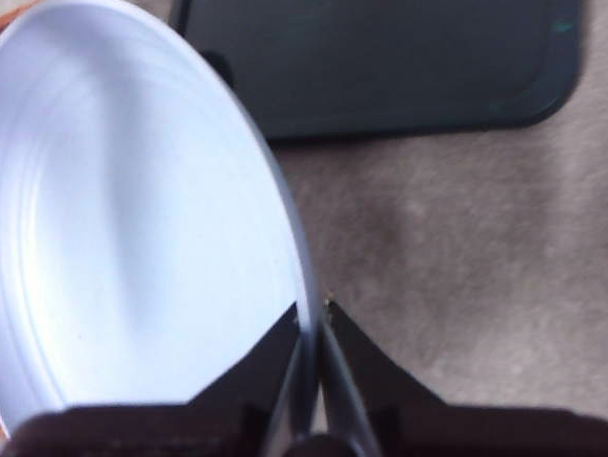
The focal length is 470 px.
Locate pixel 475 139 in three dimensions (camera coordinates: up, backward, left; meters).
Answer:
(0.041, -0.217, -0.080)

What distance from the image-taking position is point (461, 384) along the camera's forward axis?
202mm

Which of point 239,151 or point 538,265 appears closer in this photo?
point 239,151

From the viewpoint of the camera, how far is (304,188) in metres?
0.266

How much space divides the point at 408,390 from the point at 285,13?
264mm

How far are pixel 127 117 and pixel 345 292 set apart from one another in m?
0.130

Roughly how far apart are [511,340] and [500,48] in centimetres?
12.9

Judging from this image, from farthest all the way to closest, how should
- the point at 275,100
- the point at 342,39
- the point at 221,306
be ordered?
1. the point at 275,100
2. the point at 342,39
3. the point at 221,306

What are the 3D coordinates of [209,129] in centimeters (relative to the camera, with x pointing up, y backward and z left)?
(3.3, -15.5, 3.1)

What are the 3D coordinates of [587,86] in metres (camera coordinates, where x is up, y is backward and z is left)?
(0.059, -0.194, -0.118)

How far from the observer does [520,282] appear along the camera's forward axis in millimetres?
196

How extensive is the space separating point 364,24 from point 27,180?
0.612 ft

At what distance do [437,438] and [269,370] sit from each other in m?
0.044

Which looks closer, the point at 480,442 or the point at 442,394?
the point at 480,442

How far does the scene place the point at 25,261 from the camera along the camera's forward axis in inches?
9.00

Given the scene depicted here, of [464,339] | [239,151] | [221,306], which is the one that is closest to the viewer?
[239,151]

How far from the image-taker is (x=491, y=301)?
201 millimetres

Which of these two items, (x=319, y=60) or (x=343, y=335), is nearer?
(x=343, y=335)

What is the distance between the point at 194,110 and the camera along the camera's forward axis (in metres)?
0.155

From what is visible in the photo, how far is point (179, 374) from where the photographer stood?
195mm

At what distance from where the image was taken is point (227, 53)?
0.314 m

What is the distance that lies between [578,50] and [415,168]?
8.3cm

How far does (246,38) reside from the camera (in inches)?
12.08
